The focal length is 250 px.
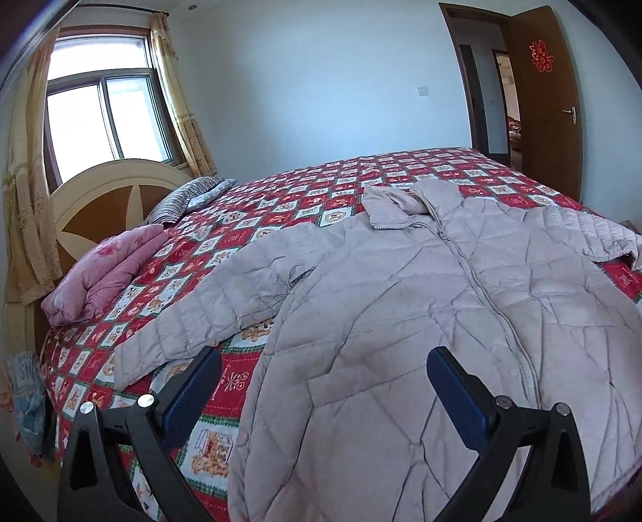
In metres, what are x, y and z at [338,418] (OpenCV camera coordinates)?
(0.011, 0.111, 0.173)

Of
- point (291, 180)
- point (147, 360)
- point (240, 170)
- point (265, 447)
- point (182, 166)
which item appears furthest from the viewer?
point (240, 170)

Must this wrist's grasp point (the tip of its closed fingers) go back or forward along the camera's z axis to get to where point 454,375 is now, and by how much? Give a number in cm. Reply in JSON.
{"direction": "back", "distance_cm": 4.7}

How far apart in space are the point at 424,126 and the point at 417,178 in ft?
5.334

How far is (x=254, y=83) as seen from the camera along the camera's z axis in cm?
173.6

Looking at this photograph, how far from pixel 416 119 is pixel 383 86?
0.429m

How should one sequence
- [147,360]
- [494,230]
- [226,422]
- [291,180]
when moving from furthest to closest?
[291,180], [494,230], [147,360], [226,422]

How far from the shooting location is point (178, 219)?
1106 millimetres

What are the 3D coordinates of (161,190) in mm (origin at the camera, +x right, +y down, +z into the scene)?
(-1102, -587, 1340)

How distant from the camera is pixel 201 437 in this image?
20.7 centimetres

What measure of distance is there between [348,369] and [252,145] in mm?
2452

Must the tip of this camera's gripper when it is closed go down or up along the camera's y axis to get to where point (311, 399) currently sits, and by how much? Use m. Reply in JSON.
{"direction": "down", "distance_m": 0.069}

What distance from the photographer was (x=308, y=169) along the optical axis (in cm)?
134.7

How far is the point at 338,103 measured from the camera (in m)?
1.830

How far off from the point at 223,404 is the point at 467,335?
0.268 metres

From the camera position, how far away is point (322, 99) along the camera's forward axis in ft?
5.965

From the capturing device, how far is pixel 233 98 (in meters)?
1.828

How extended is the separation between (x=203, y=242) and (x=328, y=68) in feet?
6.683

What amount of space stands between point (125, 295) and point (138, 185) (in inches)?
41.19

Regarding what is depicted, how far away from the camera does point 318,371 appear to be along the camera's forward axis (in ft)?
0.705

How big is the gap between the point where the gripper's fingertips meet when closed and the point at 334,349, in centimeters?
10.6

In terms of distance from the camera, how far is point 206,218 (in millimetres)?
979

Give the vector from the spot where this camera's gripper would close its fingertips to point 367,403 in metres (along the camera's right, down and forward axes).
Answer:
(0.035, 0.065, 0.045)

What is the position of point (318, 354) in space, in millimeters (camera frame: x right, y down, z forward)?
(-5, 74, 231)

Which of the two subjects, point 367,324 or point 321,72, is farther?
point 321,72

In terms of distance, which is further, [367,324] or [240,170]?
[240,170]

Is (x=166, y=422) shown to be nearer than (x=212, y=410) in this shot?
Yes
